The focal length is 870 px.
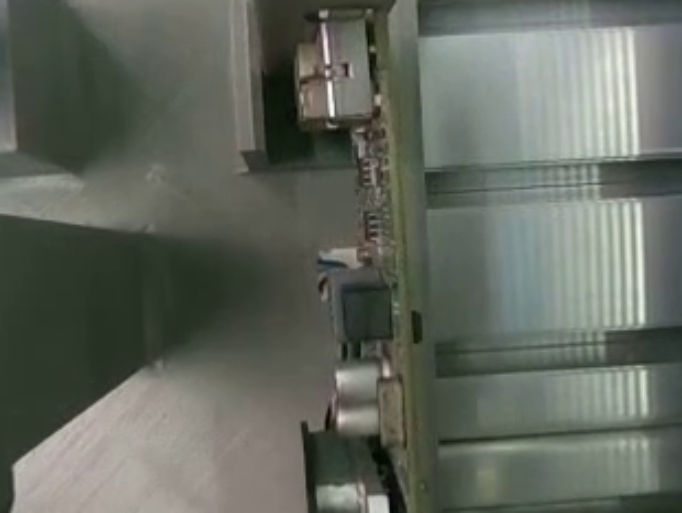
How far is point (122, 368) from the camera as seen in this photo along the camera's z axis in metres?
0.163

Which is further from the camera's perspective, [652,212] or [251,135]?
[652,212]

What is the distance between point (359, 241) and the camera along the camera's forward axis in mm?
198

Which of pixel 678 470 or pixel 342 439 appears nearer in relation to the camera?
pixel 342 439

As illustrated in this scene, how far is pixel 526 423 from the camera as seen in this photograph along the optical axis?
0.205m

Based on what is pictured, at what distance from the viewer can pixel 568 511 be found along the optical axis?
206mm

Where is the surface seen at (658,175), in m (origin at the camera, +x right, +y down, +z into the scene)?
(0.074, -0.019, 0.206)

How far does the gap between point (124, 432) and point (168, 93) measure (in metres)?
0.078

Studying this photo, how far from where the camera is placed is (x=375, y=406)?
0.126 meters

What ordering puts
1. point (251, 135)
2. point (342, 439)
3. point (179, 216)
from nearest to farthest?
point (342, 439) < point (251, 135) < point (179, 216)

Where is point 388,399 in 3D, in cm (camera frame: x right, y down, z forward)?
(0.7, 2.0, 12.1)

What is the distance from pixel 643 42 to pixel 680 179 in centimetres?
3.3

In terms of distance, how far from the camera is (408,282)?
120 millimetres

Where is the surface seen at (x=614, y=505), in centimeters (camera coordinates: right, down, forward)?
(6.6, 6.0, 20.6)

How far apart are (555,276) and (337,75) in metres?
0.105

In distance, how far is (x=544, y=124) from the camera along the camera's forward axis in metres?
0.204

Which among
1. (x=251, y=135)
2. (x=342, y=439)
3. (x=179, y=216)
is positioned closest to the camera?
(x=342, y=439)

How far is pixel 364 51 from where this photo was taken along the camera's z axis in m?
0.117

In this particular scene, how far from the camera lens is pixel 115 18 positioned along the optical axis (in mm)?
195

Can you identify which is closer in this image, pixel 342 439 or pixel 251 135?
pixel 342 439

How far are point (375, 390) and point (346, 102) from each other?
41 millimetres

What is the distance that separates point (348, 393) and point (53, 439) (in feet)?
0.319

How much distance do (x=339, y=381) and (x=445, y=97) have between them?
9.7 centimetres
